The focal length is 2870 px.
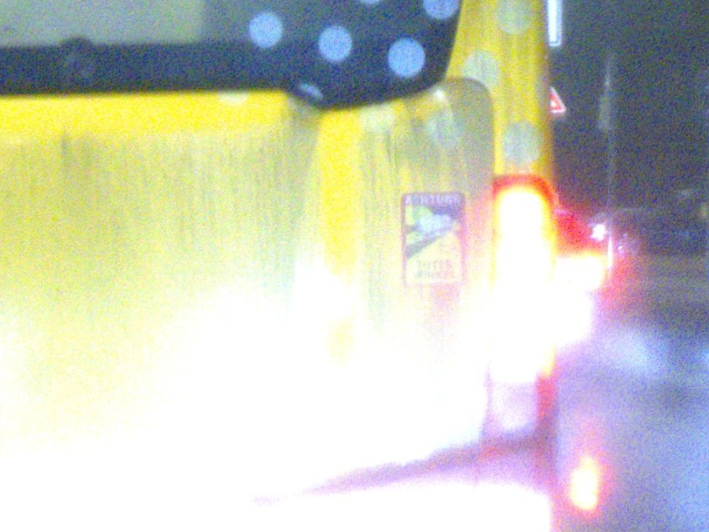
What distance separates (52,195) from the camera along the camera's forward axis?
23.3 ft

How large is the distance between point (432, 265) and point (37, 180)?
3.30 feet

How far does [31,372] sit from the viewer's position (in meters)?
7.11

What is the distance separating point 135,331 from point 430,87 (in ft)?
3.14

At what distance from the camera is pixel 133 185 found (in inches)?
280

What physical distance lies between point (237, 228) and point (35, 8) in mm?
738

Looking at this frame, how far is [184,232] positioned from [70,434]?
1.88ft

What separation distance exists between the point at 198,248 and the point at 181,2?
0.61 metres

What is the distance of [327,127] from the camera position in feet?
23.5

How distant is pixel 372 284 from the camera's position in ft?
23.6

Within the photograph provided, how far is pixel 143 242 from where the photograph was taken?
23.4 ft

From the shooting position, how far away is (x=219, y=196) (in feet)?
23.3

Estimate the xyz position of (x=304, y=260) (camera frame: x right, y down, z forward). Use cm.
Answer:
(-12, -1, 714)

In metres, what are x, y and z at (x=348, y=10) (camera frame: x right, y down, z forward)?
(-0.01, -0.63, 7.13)

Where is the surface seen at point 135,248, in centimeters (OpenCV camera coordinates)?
(-54, -4, 711)

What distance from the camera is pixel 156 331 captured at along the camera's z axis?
23.4 ft

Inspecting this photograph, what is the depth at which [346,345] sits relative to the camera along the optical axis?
7.16 m

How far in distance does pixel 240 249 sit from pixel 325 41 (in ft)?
1.82
